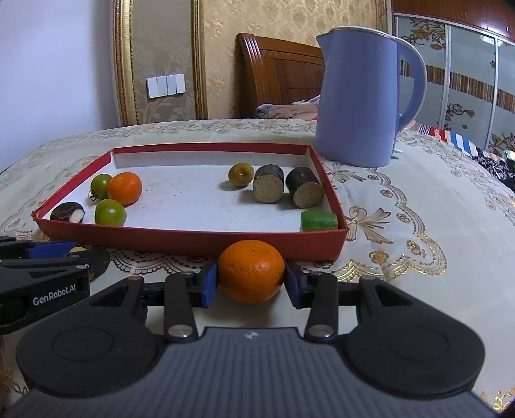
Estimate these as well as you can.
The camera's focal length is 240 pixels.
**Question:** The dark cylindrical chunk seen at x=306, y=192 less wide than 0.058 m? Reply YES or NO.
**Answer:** YES

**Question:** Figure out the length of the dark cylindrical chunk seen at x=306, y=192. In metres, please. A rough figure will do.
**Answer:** 0.05 m

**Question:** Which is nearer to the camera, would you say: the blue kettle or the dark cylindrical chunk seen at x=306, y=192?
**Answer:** the dark cylindrical chunk

